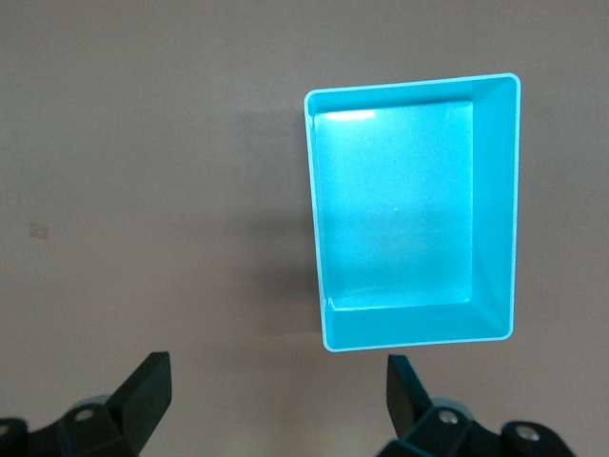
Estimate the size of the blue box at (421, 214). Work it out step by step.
Physical size ≈ 31.8 cm
Opposite edges: (411, 83), (432, 343)
Size in the image = √((432 - 411)² + (343 - 83)²) = 261 px
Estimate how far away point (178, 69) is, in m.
0.503
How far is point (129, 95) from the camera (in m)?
0.510
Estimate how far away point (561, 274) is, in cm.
54.7
